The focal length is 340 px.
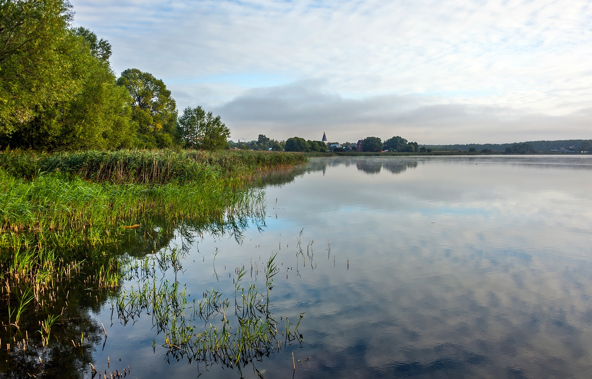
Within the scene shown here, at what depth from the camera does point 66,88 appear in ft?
62.0

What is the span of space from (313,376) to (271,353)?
0.65 meters

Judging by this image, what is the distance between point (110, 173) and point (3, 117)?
5.97 metres

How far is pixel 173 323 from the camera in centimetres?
456

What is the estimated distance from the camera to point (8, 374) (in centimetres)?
360

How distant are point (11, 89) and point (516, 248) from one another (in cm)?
2155

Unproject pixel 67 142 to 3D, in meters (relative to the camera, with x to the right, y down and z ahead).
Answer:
(-16.79, -3.44, 24.98)

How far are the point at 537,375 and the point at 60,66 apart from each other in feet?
76.5

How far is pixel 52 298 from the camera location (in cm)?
545

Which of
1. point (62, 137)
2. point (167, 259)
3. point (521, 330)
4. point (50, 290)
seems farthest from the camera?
point (62, 137)

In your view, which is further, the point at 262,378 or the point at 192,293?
the point at 192,293

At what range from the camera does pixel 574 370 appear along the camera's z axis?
3861 mm

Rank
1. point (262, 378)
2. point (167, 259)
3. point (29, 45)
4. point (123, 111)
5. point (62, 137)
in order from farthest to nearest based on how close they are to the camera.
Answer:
point (123, 111), point (62, 137), point (29, 45), point (167, 259), point (262, 378)

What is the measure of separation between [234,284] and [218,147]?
55.8m

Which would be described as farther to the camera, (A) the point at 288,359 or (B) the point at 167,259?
(B) the point at 167,259

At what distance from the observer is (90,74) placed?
78.1 ft

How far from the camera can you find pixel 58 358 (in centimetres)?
393

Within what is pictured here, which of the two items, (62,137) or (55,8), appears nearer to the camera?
(55,8)

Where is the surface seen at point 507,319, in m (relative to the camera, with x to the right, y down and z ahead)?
(3.11, 1.92, 4.99)

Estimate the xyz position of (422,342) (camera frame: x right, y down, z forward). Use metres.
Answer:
(1.64, 1.99, 4.43)

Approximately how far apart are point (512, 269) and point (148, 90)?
56.3 metres

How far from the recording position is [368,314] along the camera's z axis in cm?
514

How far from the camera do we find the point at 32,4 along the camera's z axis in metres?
18.0
